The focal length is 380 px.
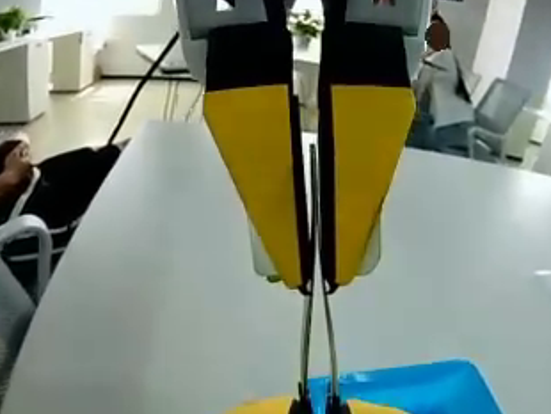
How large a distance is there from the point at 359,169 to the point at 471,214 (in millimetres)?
549

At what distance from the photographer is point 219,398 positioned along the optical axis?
0.23m

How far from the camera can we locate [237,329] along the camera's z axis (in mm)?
290

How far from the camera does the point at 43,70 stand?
2787 millimetres

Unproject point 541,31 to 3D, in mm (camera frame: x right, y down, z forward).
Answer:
(2775, -1988, 2993)

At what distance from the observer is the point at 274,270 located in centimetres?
8.2

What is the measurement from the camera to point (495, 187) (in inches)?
26.99

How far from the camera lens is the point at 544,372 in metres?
0.27

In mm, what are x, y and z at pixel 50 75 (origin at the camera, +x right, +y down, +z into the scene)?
(-2443, -1423, 3351)

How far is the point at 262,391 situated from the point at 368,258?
201 millimetres

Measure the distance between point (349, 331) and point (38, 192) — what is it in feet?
2.51

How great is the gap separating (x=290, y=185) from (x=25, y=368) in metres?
0.26

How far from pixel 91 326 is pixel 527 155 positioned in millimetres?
4269

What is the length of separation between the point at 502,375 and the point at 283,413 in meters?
0.28

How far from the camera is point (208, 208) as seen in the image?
1.477 feet

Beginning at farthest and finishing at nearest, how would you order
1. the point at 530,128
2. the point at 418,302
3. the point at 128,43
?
the point at 128,43, the point at 530,128, the point at 418,302

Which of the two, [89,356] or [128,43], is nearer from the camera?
[89,356]

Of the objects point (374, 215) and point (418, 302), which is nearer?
point (374, 215)

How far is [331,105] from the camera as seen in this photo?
84 mm

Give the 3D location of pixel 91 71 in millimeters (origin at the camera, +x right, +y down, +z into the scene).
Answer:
(-2135, -1551, 3761)

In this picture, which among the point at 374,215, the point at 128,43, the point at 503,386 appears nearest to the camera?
the point at 374,215

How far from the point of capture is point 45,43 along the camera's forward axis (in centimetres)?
269.2

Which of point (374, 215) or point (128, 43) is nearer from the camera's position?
point (374, 215)
